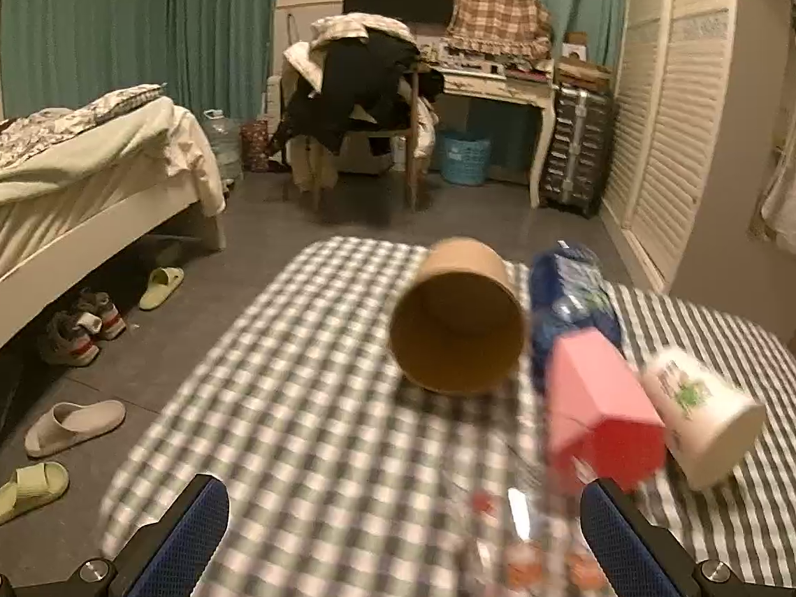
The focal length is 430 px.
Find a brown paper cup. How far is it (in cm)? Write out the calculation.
Pixel: (458, 320)
Opposite edges: (407, 287), (519, 358)
Span in pixels = sqrt((519 - 407)^2 + (358 - 287)^2) = 133 px
Physical span ≈ 9.3 cm
Distance from the camera = focal length * physical span / span in pixels = 430 * 9.3 / 133 = 30.1 cm
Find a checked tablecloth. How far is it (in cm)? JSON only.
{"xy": [314, 474], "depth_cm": 22.5}
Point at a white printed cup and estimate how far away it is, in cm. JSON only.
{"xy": [702, 414], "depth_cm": 20.5}
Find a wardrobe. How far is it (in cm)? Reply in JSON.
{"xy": [685, 89], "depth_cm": 112.0}
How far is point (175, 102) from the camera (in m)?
2.664
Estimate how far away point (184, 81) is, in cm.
261.5
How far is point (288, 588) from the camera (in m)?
0.170
